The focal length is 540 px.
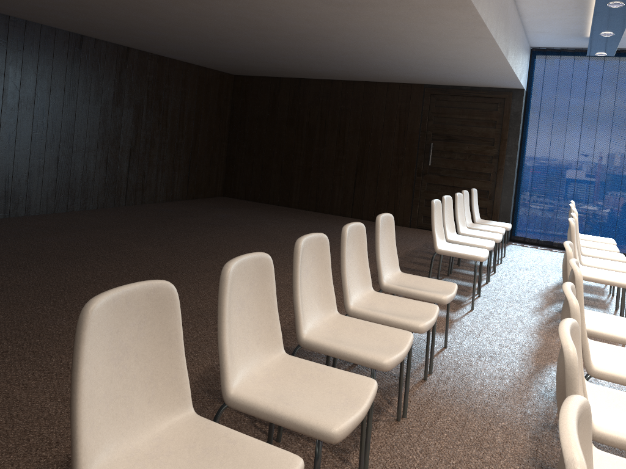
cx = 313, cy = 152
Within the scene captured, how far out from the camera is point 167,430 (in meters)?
1.59

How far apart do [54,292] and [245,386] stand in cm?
280

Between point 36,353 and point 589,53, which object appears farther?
point 589,53

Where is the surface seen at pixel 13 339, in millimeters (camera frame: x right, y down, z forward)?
(-1784, 1116, 3188)

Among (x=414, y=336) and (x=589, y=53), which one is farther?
(x=589, y=53)

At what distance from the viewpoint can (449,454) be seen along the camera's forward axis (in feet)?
8.00

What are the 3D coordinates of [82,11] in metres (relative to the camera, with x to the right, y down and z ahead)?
(-2.45, -1.49, 5.71)

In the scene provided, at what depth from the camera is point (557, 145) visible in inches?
331

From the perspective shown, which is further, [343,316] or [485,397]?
[485,397]

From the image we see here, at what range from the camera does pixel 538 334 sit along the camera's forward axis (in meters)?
4.24

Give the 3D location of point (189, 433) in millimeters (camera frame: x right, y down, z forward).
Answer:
(-365, 836, 1586)

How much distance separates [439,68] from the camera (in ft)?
23.4

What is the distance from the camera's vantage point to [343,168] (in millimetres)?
9683

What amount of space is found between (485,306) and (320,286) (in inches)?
108

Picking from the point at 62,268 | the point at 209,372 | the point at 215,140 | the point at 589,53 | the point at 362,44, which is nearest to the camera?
the point at 209,372

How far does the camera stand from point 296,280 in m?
2.44

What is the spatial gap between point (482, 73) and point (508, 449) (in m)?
5.50

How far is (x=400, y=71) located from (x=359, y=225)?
504cm

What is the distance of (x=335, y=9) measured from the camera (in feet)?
14.7

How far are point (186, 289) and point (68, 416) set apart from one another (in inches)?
80.4

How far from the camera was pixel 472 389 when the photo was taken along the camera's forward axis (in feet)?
10.3

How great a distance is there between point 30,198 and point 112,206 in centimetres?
141

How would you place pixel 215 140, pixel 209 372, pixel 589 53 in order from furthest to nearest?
pixel 215 140
pixel 589 53
pixel 209 372
